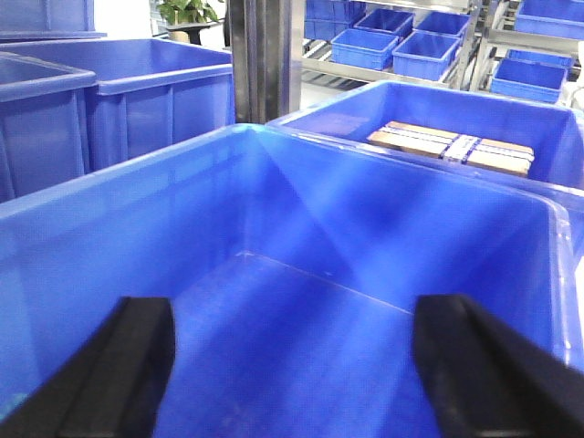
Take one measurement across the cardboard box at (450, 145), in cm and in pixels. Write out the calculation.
Physical size ≈ 25.3 cm
Edge pixels: (377, 130), (531, 162)
Apparent size = √((531 - 377)² + (162 - 130)²) = 157 px
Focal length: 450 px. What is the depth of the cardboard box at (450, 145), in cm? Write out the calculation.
Depth = focal length · physical size / apparent size = 450 · 25.3 / 157 = 72.5 cm
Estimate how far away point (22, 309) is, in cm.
30.0
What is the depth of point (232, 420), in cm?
34.8
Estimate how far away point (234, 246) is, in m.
0.532
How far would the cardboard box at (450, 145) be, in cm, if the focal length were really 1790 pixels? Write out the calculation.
Depth = focal length · physical size / apparent size = 1790 · 25.3 / 157 = 288.5 cm
